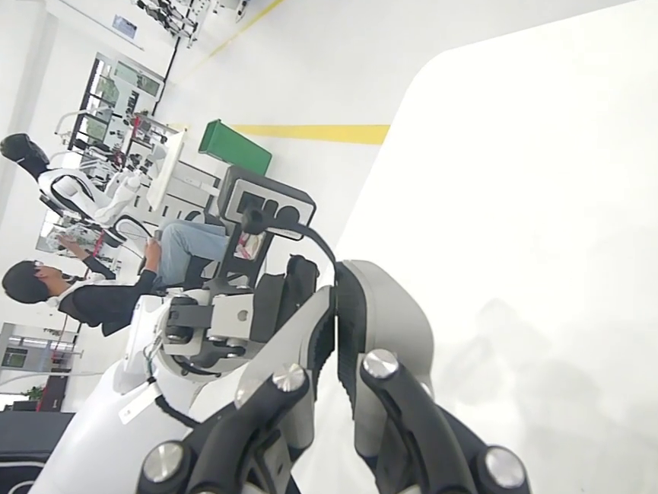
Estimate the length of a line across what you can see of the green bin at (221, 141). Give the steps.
True size ~ 48.5 cm
Opposite edges: (204, 134), (271, 159)
Size in the image = sqrt((271 - 204)**2 + (159 - 134)**2) = 72 px
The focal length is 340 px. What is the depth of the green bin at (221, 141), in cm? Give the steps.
Distance = focal length * true size / size in the image = 340 * 48.5 / 72 = 229.0 cm
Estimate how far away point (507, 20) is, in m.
1.233
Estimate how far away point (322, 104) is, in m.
2.161
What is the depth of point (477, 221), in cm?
34.4
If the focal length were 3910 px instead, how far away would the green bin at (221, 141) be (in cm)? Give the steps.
Distance = focal length * true size / size in the image = 3910 * 48.5 / 72 = 2633.8 cm
